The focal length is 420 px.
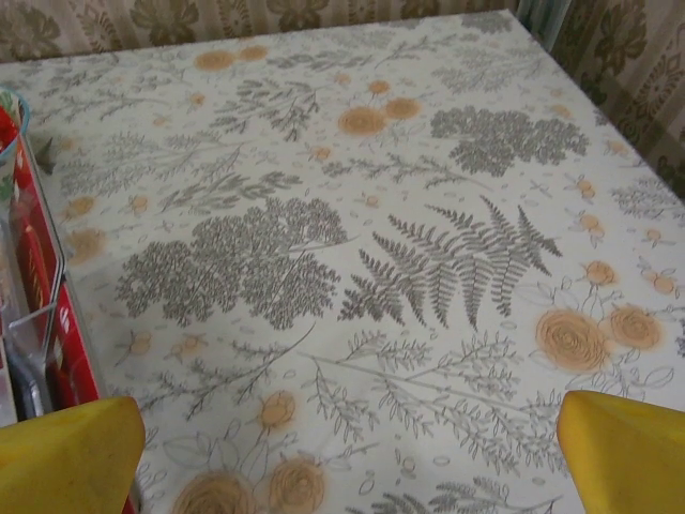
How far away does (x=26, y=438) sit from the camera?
7.2 centimetres

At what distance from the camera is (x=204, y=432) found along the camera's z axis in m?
0.218

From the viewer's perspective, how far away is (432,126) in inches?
14.27

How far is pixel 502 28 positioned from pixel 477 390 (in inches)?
16.27

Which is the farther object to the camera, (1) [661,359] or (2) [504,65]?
(2) [504,65]

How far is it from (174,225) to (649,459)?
29.6 cm

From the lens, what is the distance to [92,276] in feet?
0.904

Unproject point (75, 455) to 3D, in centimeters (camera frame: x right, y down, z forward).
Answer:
(-4.7, 3.5, 7.2)

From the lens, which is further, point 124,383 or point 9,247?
point 124,383

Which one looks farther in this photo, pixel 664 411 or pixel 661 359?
pixel 661 359

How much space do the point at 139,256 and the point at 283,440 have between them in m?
0.160

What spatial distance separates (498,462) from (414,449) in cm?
4.2

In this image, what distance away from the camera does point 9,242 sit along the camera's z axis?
0.618 ft

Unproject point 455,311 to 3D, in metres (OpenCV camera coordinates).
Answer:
(0.068, 0.034, 0.258)

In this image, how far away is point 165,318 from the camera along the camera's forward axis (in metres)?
0.258

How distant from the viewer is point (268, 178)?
32.7 centimetres

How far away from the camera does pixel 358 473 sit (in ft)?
0.677
